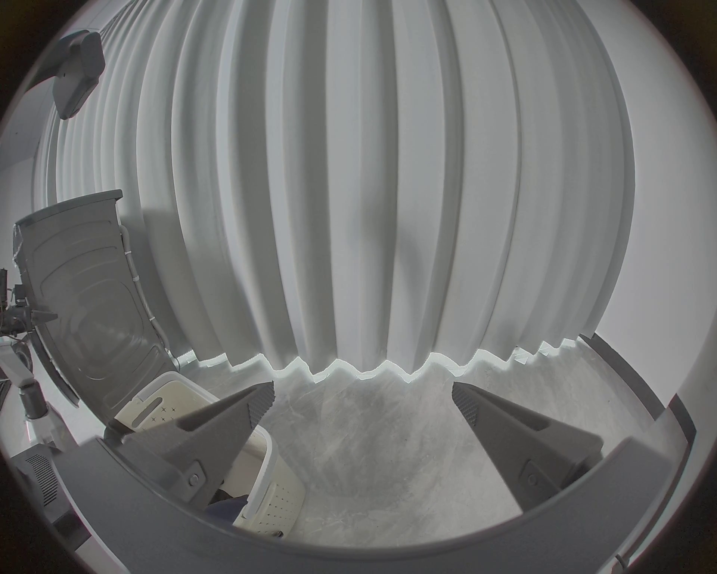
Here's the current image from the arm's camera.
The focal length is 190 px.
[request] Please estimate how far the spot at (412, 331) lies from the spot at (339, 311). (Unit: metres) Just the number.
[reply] 0.278
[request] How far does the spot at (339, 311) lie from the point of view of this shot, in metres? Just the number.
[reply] 0.715
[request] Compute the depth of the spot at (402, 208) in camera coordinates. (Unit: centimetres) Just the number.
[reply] 56.3
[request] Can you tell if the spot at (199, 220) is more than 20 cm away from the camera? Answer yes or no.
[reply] yes
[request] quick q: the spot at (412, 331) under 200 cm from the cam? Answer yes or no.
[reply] yes
